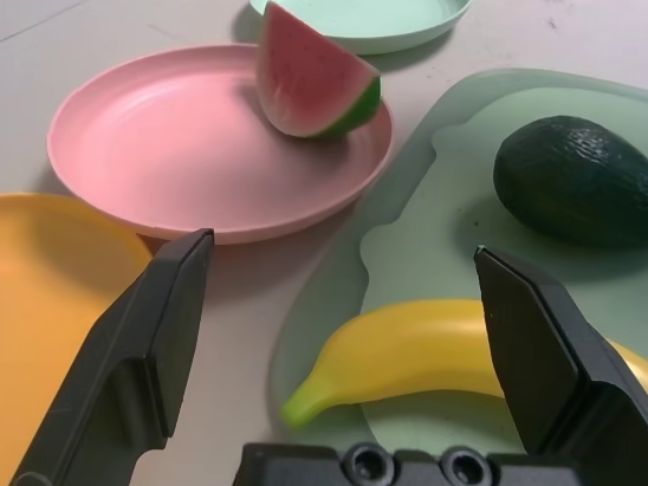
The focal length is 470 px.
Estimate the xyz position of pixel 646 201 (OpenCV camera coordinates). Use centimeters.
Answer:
(14.2, -1.8, 21.0)

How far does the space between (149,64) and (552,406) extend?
33.3cm

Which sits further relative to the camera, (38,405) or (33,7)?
(33,7)

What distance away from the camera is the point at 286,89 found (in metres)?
0.284

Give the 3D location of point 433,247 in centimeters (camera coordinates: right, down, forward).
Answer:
(5.7, 0.2, 24.6)

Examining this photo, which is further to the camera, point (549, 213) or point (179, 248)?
point (549, 213)

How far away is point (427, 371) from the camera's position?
0.177 meters

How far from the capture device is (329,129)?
0.267 metres

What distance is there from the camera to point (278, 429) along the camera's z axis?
0.628ft

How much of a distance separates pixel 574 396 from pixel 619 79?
340 mm

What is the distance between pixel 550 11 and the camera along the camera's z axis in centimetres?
41.0

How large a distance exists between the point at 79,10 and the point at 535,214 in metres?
0.448

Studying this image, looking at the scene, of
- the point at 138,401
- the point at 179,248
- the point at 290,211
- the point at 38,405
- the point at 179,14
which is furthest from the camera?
the point at 179,14

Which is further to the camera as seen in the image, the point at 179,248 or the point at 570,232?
the point at 570,232

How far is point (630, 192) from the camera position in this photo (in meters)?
0.208

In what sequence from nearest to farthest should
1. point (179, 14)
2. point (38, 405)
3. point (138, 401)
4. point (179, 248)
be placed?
point (138, 401) < point (179, 248) < point (38, 405) < point (179, 14)

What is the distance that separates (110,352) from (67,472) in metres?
0.020

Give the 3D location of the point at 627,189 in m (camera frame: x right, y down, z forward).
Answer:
(0.133, -0.023, 0.208)

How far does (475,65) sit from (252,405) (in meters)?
0.298

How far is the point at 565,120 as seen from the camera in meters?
0.217

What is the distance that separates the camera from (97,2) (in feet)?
1.443

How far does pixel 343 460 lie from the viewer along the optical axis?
61mm

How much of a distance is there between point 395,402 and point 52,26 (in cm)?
44.2
